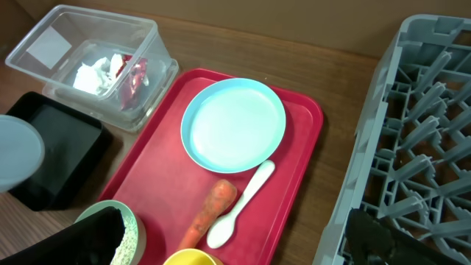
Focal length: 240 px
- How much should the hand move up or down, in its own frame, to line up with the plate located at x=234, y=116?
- down by 84 millimetres
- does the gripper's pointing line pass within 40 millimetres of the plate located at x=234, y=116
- no
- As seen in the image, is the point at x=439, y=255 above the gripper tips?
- no
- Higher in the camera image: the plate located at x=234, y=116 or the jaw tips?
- the plate located at x=234, y=116
